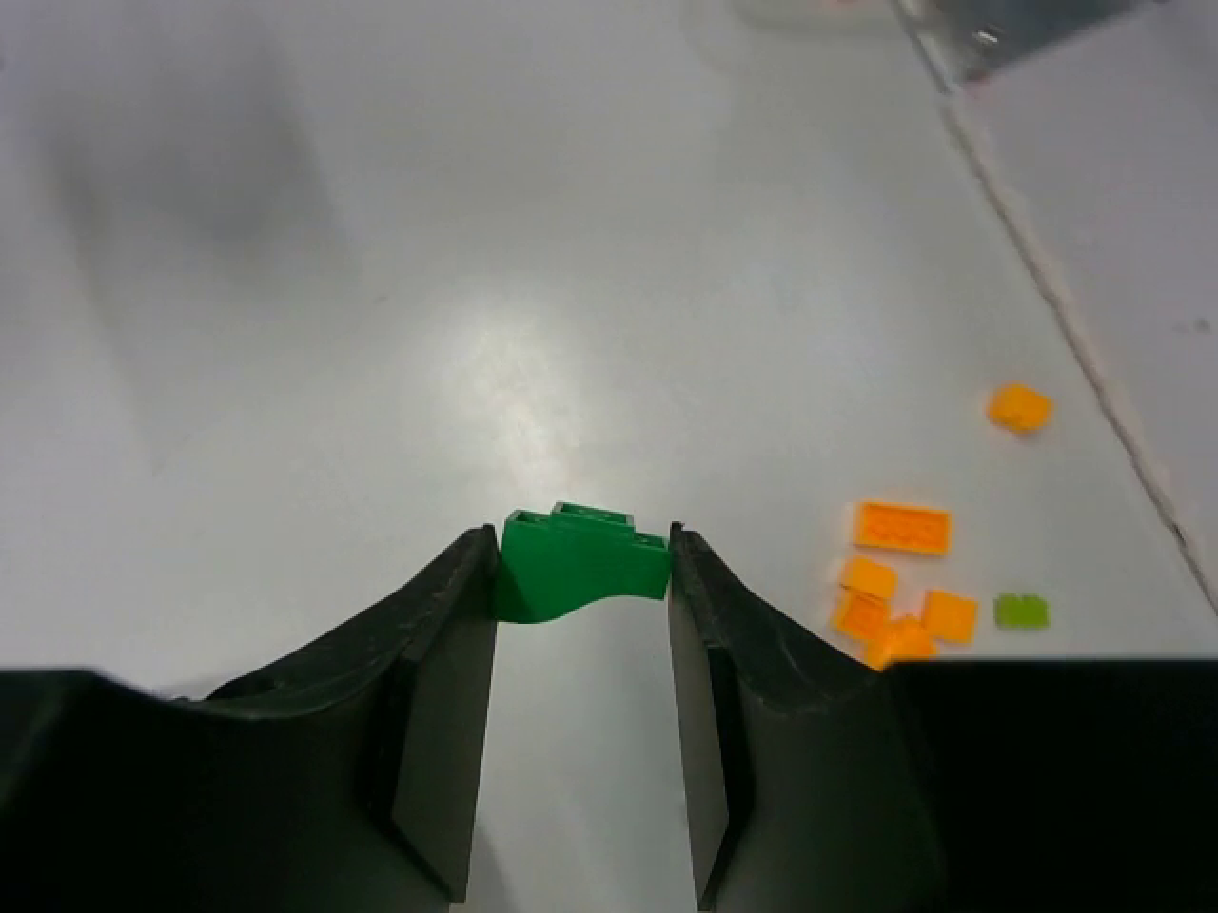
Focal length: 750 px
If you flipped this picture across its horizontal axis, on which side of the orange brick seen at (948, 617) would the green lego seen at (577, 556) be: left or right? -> left
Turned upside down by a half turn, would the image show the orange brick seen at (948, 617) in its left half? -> yes
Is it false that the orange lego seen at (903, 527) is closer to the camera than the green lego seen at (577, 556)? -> yes
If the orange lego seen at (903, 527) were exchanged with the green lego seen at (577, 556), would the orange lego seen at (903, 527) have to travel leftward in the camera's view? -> yes
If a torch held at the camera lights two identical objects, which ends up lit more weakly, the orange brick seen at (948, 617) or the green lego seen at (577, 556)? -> the orange brick
